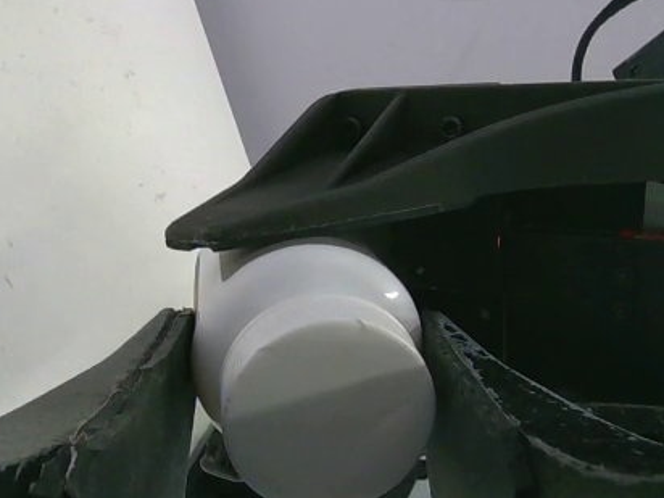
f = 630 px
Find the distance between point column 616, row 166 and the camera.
5.7 in.
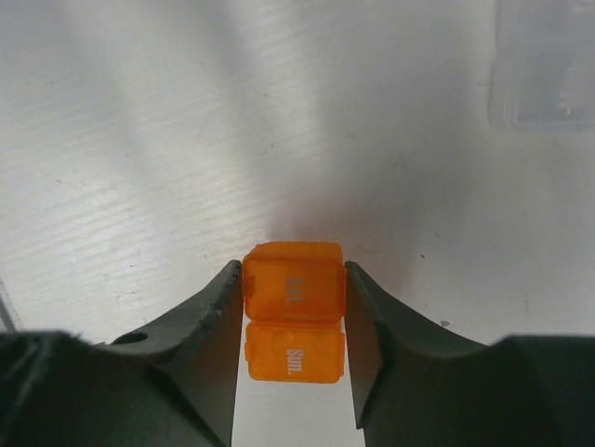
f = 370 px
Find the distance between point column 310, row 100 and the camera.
6.1 in.
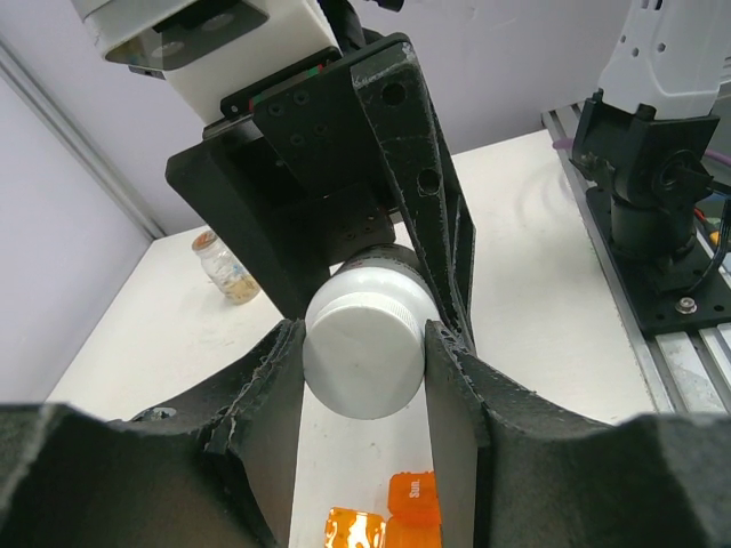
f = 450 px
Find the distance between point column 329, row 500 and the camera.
14.0 in.
